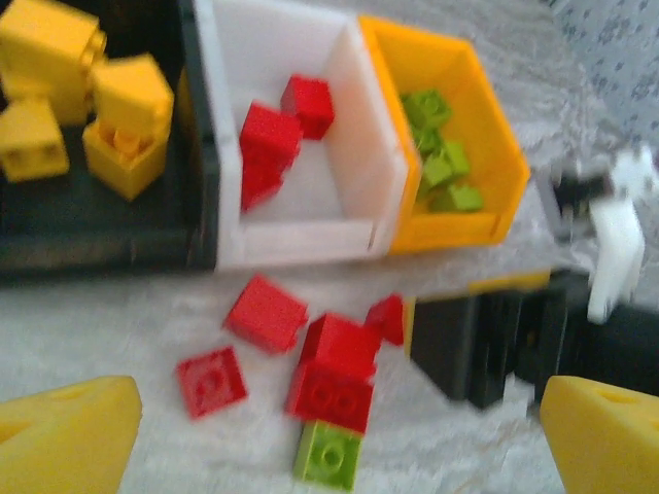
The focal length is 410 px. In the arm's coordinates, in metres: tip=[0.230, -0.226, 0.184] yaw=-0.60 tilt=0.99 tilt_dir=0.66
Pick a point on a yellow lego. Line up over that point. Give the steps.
Yellow lego: at (33, 151)
Where the gripper would land: (217, 432)
Error right in the image ≈ -0.126 m
Error up in the image ≈ 0.140 m
Image right, in the arm's axes = (cos(yaw), sin(yaw)) = (cos(-0.60), sin(-0.60)) = (0.825, -0.565)
Image up, in the arm's axes = (-sin(yaw), cos(yaw)) = (0.565, 0.825)
Move = error right × image right + error up × image up = -0.126 × (0.825, -0.565) + 0.140 × (0.565, 0.825) = (-0.025, 0.187) m
Goal = tip + move = (0.230, -0.226) + (-0.025, 0.187) = (0.205, -0.039) m
Length of the move = √((-0.025)² + 0.187²) = 0.189 m
Lined up already (within 0.02 m)? 0.189 ≥ 0.02, so no
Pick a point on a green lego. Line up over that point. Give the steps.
Green lego: at (327, 453)
Where the gripper would land: (217, 432)
Error right in the image ≈ 0.062 m
Error up in the image ≈ -0.011 m
Image right, in the arm's axes = (cos(yaw), sin(yaw)) = (cos(-0.60), sin(-0.60)) = (0.825, -0.565)
Image up, in the arm's axes = (-sin(yaw), cos(yaw)) = (0.565, 0.825)
Move = error right × image right + error up × image up = 0.062 × (0.825, -0.565) + (-0.011) × (0.565, 0.825) = (0.045, -0.044) m
Goal = tip + move = (0.230, -0.226) + (0.045, -0.044) = (0.275, -0.270) m
Length of the move = √(0.045² + (-0.044)²) = 0.063 m
Lined up already (within 0.02 m)? 0.063 ≥ 0.02, so no
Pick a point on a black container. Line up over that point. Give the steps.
Black container: at (65, 223)
Where the gripper would land: (217, 432)
Error right in the image ≈ -0.105 m
Error up in the image ≈ 0.110 m
Image right, in the arm's axes = (cos(yaw), sin(yaw)) = (cos(-0.60), sin(-0.60)) = (0.825, -0.565)
Image up, in the arm's axes = (-sin(yaw), cos(yaw)) = (0.565, 0.825)
Move = error right × image right + error up × image up = -0.105 × (0.825, -0.565) + 0.110 × (0.565, 0.825) = (-0.024, 0.150) m
Goal = tip + move = (0.230, -0.226) + (-0.024, 0.150) = (0.206, -0.076) m
Length of the move = √((-0.024)² + 0.150²) = 0.152 m
Lined up already (within 0.02 m)? 0.152 ≥ 0.02, so no
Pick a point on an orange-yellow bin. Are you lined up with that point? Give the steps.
Orange-yellow bin: at (415, 59)
Where the gripper would land: (217, 432)
Error right in the image ≈ 0.117 m
Error up in the image ≈ 0.293 m
Image right, in the arm's axes = (cos(yaw), sin(yaw)) = (cos(-0.60), sin(-0.60)) = (0.825, -0.565)
Image up, in the arm's axes = (-sin(yaw), cos(yaw)) = (0.565, 0.825)
Move = error right × image right + error up × image up = 0.117 × (0.825, -0.565) + 0.293 × (0.565, 0.825) = (0.262, 0.176) m
Goal = tip + move = (0.230, -0.226) + (0.262, 0.176) = (0.492, -0.050) m
Length of the move = √(0.262² + 0.176²) = 0.316 m
Lined up (within 0.02 m)? 0.316 ≥ 0.02, so no
